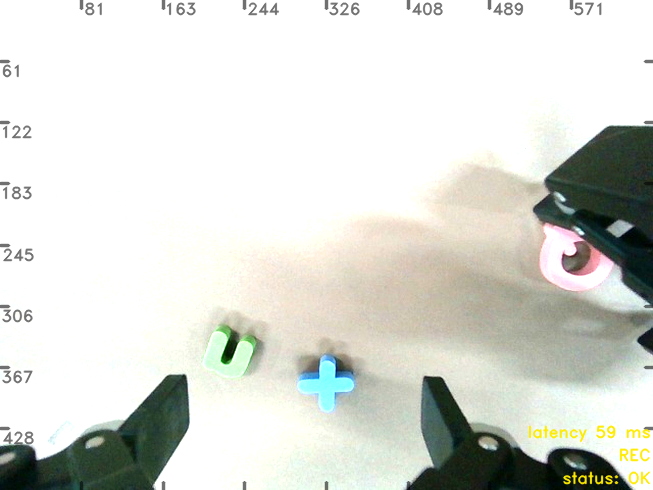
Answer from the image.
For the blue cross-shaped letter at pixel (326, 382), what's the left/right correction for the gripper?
0.9 cm to the right
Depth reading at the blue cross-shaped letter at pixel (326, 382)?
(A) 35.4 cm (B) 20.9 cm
B
